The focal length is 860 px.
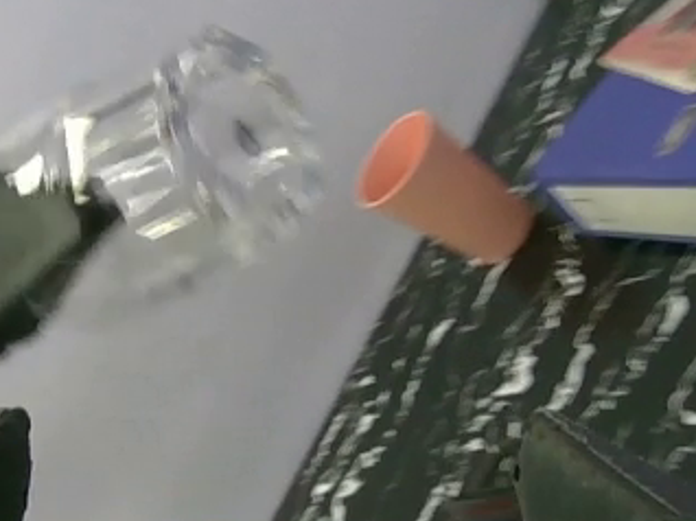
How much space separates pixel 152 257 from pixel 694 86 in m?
0.399

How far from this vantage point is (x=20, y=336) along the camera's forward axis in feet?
0.954

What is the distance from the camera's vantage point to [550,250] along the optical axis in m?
0.689

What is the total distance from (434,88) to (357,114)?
87 mm

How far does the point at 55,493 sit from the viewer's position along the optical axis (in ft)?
2.518

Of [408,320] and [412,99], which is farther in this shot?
[412,99]

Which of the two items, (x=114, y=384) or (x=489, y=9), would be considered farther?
(x=489, y=9)

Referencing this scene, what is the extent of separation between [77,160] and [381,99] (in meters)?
0.625

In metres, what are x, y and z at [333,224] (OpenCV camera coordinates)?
(-0.015, -0.035, 0.849)

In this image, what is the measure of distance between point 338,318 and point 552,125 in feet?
0.891

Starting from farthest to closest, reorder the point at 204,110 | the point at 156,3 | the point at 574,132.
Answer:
1. the point at 156,3
2. the point at 574,132
3. the point at 204,110

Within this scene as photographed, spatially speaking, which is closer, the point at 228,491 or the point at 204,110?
the point at 204,110

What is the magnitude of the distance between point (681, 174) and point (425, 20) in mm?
424

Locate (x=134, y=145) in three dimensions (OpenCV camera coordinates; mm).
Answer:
(-62, -33, 248)

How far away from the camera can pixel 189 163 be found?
247 mm

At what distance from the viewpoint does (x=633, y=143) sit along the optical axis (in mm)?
554

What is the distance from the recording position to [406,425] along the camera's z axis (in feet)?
2.400

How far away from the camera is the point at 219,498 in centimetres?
83.2

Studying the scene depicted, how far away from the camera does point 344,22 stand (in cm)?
83.2

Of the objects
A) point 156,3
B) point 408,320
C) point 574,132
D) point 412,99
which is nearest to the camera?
point 574,132

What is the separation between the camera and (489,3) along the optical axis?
2.925ft

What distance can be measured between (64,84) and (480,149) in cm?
39.7

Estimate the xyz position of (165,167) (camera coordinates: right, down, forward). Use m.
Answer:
(-0.053, -0.027, 0.245)
